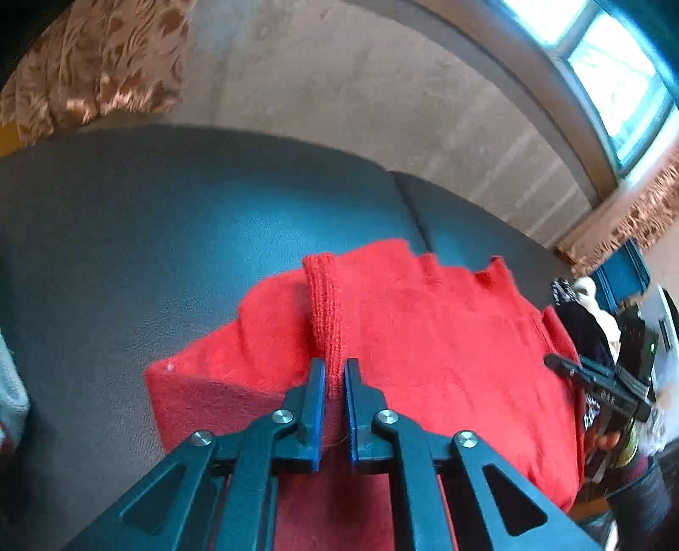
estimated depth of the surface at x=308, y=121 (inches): 18.1
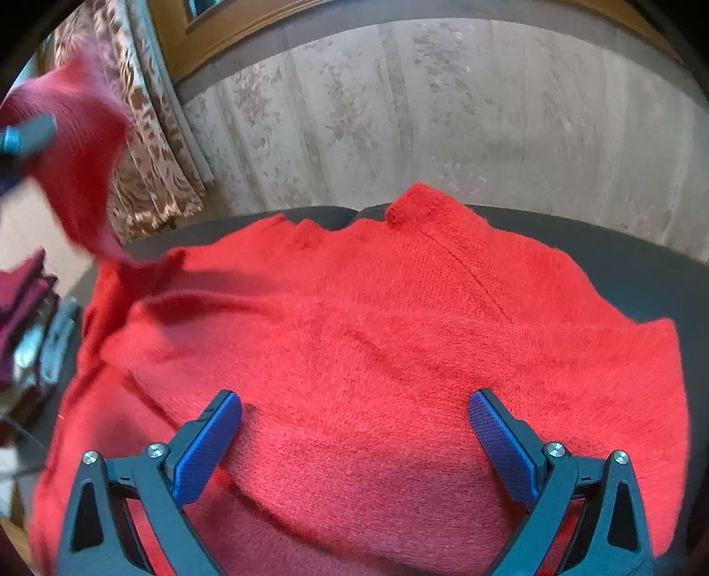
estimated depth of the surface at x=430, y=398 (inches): 4.4
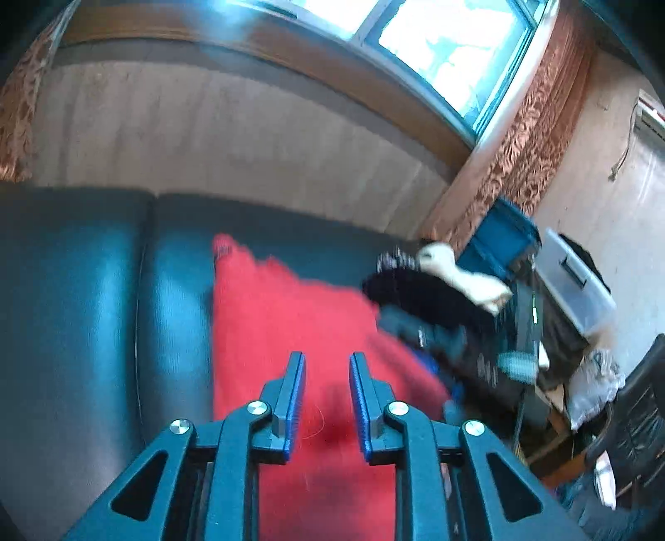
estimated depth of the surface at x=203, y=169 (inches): 21.1
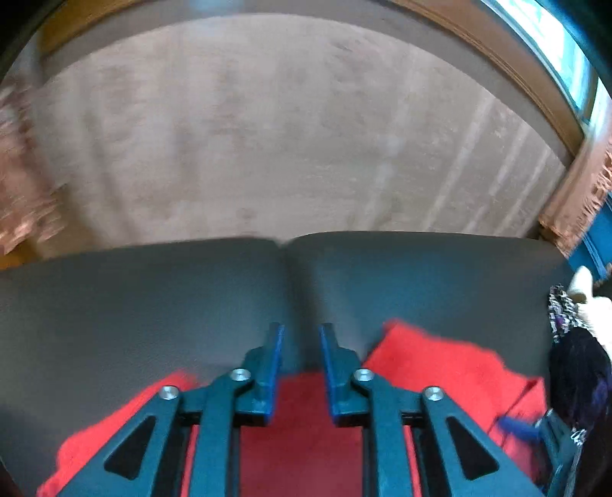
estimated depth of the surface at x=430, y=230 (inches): 21.9
